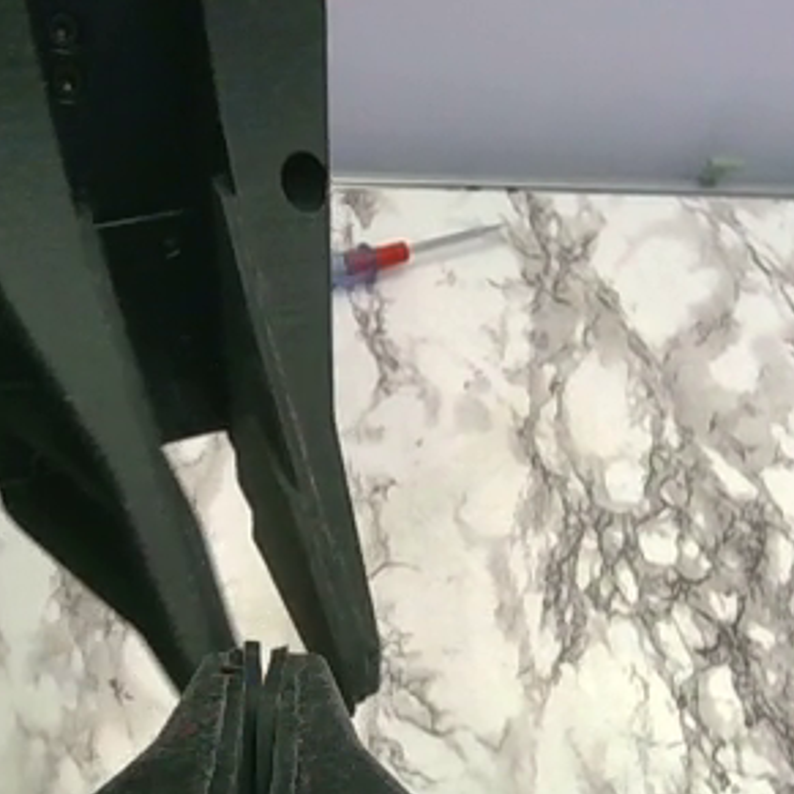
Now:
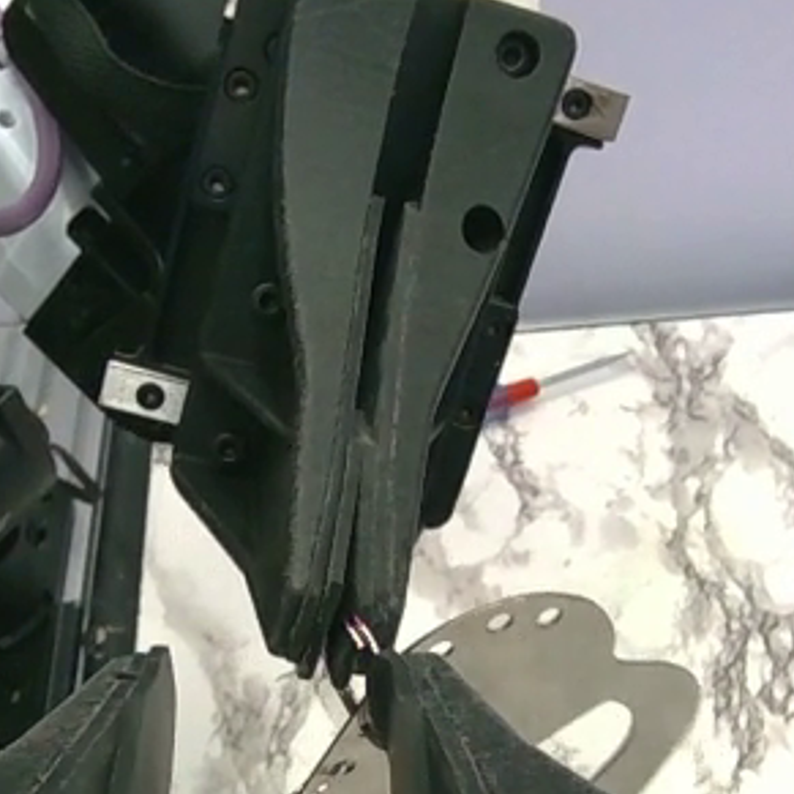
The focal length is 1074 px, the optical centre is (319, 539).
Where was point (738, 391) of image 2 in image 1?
[603, 277]
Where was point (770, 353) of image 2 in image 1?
[639, 239]
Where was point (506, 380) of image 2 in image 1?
[376, 242]
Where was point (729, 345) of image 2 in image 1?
[601, 226]
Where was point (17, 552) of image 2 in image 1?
out of view
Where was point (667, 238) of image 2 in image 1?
[554, 103]
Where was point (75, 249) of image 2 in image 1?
out of view
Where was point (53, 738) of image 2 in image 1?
on the gripper
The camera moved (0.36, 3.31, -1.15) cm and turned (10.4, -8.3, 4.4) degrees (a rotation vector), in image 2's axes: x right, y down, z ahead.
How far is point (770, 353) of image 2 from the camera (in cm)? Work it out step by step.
In image 1: (639, 239)
Lens distortion: small
Without the rotation = (639, 239) rotated by (-10.4, 8.3, -4.4) degrees = (785, 401)
Shift in y = 401 - 353 = 48 px
Pixels from centre = 401 - 539 = -138 px
Depth = (focal length * move down - pixels from centre * move ahead) / shift = (1074 * 3.31 - (-138) * (-1.15)) / 48 = (3554.94 - 158.7) / 48 = 3396.24 / 48 = 70.8 cm
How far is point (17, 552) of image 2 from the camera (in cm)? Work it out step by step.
In image 1: out of view, so can't triangulate
Depth ≈ 54.0 cm
